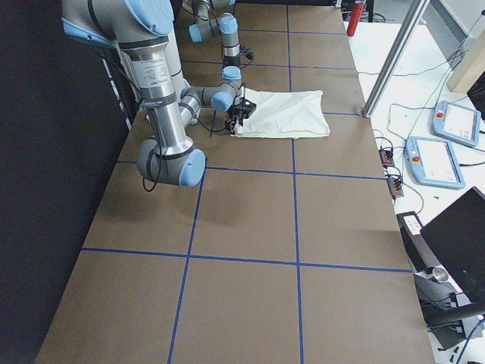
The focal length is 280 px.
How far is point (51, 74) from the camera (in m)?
0.863
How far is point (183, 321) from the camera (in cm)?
89.6
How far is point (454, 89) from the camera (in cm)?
170.7
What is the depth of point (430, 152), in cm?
141.5
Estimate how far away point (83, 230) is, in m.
1.107
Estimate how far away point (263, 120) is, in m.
1.406
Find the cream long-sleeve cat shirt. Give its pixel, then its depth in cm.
(277, 113), 145.0 cm
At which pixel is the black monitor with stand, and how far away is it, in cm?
(456, 236), 86.7 cm
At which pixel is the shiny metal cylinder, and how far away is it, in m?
(439, 274), 1.063 m
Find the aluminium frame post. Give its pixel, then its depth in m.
(415, 13), 1.017 m
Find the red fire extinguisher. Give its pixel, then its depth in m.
(357, 11), 1.956 m
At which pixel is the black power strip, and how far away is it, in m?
(395, 183), 1.285 m
